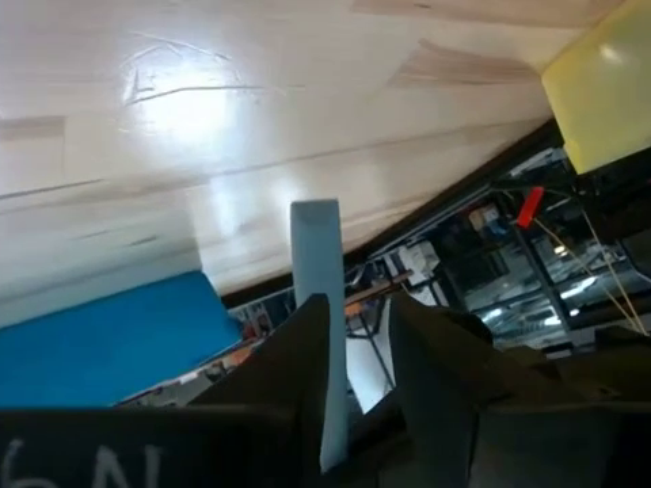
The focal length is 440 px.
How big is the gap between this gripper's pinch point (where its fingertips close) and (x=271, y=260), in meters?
0.39

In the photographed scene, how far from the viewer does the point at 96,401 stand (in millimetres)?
296

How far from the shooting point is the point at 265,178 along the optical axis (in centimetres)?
24.4

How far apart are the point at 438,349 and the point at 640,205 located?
388mm

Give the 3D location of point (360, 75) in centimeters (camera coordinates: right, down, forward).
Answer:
(1.4, -7.0, 18.1)

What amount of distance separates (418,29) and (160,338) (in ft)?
0.91

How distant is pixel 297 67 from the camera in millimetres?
156

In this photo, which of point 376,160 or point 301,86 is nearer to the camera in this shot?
point 301,86

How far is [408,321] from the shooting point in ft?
0.30

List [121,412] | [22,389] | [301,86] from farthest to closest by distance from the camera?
1. [22,389]
2. [301,86]
3. [121,412]

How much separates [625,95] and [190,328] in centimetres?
32.5

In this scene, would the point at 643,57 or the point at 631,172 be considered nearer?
the point at 643,57

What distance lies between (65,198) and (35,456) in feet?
0.53

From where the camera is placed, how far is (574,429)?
4.3 cm

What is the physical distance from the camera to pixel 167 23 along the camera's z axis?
0.11 m

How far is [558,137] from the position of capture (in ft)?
1.33

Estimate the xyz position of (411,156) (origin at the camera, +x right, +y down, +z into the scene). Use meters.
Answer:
(0.065, -0.066, 0.333)

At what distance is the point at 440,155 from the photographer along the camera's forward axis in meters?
0.37

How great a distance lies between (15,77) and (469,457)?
0.424ft

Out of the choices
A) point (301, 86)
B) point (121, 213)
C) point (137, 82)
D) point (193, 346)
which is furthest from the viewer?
point (193, 346)

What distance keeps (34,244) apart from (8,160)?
7.5 centimetres

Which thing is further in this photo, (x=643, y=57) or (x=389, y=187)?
(x=389, y=187)

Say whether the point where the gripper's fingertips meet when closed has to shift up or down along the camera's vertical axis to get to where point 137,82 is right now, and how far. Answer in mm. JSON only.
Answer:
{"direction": "up", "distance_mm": 65}

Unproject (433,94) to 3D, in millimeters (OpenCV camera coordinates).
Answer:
(58, -81, 235)

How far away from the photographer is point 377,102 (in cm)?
21.5

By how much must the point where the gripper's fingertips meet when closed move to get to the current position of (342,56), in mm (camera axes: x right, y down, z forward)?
(-5, -87, 53)

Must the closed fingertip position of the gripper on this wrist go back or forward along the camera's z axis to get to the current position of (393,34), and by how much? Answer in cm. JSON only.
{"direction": "forward", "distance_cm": 5.4}
